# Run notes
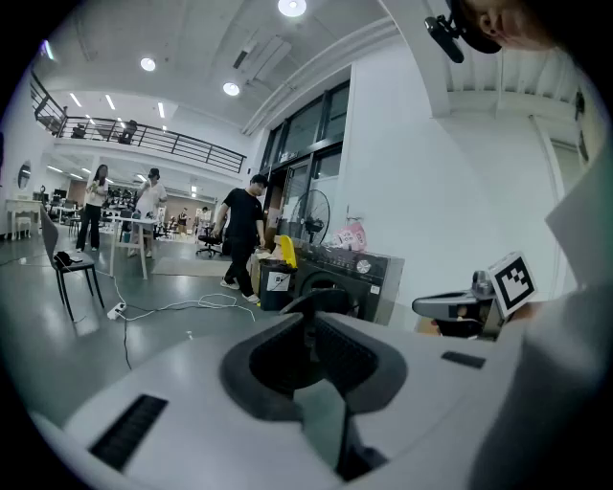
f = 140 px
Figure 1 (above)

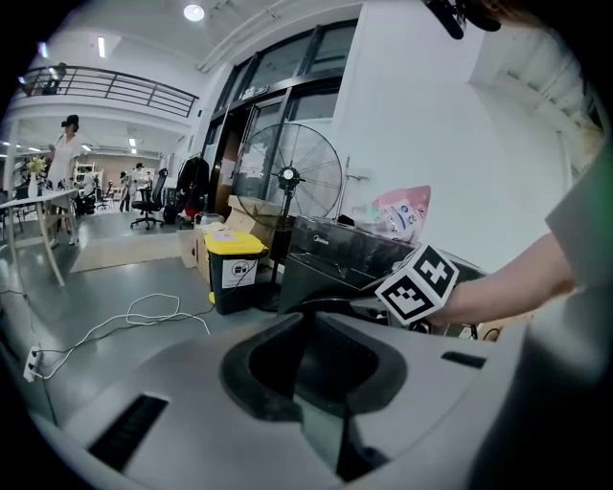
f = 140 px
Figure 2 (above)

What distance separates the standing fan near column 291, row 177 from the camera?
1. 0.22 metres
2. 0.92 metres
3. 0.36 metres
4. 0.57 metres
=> 2.
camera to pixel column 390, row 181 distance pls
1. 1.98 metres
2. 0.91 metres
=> 2.
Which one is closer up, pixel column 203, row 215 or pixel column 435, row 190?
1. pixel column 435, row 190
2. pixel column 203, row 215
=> 1.
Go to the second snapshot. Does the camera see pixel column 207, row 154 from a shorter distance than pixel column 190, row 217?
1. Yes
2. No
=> 2.
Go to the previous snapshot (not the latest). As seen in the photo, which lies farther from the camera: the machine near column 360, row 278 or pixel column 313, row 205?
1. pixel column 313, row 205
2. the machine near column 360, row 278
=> 1.
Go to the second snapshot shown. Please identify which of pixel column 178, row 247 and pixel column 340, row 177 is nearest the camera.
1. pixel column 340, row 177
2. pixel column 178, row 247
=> 1.
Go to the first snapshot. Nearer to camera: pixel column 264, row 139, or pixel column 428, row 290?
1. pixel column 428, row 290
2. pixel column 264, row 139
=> 1.
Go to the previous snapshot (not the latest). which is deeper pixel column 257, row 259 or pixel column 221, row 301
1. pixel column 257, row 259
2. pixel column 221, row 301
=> 1.
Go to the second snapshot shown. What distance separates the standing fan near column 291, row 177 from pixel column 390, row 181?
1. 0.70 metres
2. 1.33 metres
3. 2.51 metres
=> 1.
